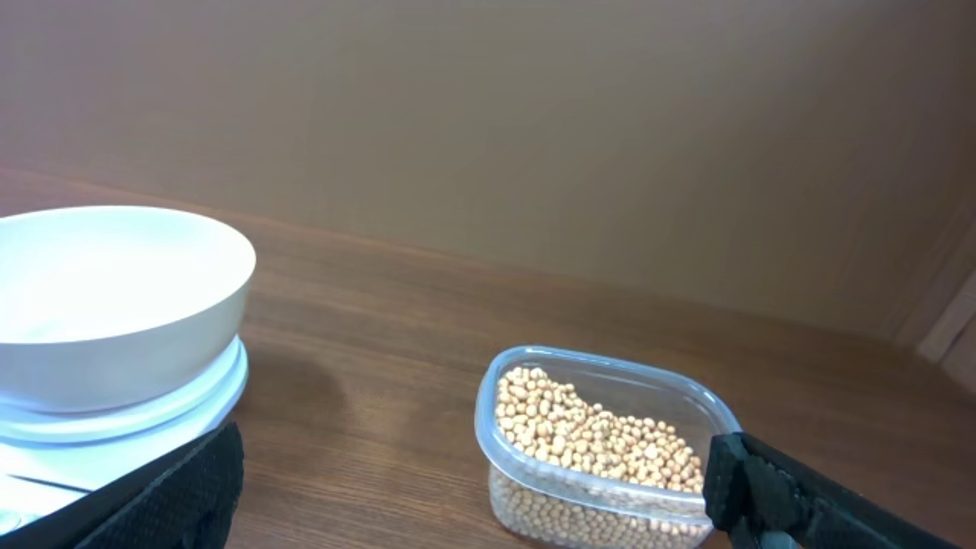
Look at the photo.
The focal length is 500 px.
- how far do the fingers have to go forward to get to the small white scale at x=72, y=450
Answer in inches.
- 4.9 in.
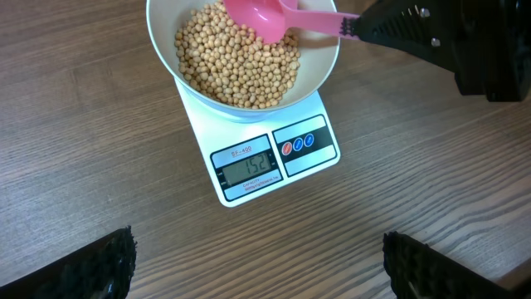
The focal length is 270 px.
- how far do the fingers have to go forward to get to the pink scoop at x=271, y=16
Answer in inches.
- 9.0 in.
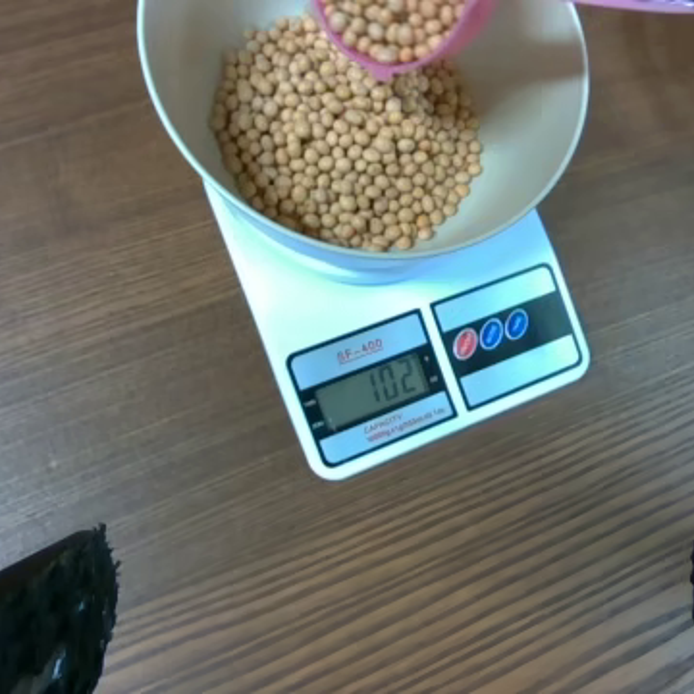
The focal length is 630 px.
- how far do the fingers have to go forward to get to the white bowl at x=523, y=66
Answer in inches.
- 9.1 in.
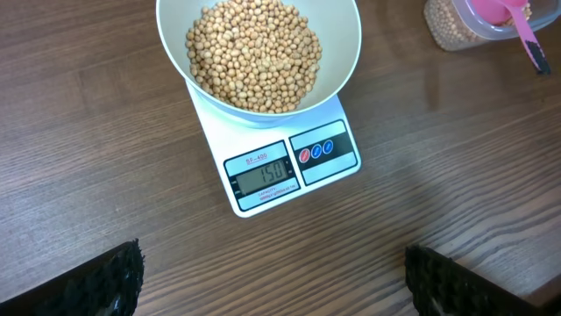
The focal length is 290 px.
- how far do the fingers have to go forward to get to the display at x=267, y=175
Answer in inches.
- 7.4 in.
